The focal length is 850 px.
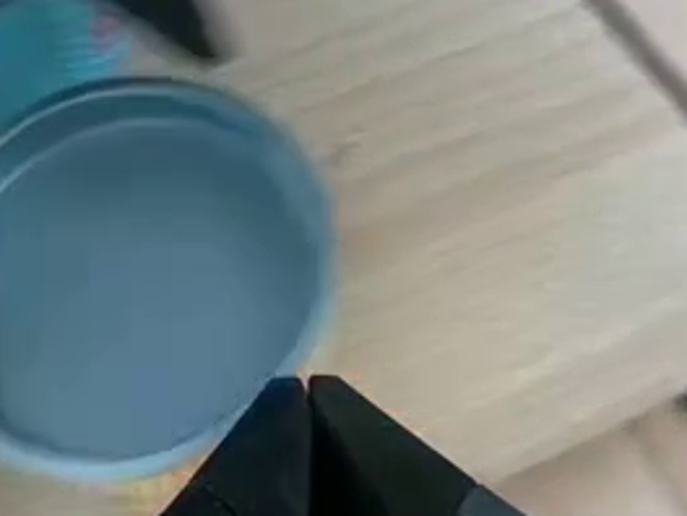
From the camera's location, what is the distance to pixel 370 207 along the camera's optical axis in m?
0.162

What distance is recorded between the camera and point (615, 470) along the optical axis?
0.610ft

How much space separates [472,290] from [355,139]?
3.8 cm

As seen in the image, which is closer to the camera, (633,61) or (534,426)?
(534,426)

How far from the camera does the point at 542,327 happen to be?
152mm

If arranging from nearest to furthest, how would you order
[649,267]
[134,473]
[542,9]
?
[134,473]
[649,267]
[542,9]

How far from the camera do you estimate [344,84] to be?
0.573ft

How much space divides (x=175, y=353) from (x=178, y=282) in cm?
1.1

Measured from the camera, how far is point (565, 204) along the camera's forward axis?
0.162m

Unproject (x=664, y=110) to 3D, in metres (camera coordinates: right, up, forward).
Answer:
(0.060, 0.028, 0.171)

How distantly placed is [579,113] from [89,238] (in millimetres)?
98

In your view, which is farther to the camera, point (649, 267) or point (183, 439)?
point (649, 267)

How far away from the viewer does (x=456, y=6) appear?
0.183 m

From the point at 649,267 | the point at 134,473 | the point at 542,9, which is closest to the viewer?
the point at 134,473

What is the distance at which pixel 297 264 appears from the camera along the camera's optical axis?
4.90 inches

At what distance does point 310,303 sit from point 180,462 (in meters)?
0.029

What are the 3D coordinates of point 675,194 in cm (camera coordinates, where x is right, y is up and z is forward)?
(5.9, 1.2, 16.3)

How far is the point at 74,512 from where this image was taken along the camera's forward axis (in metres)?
0.138

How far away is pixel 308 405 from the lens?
0.313 ft

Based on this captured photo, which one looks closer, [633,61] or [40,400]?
[40,400]

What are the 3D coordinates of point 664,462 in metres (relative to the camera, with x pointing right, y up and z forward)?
(0.066, -0.043, 0.187)
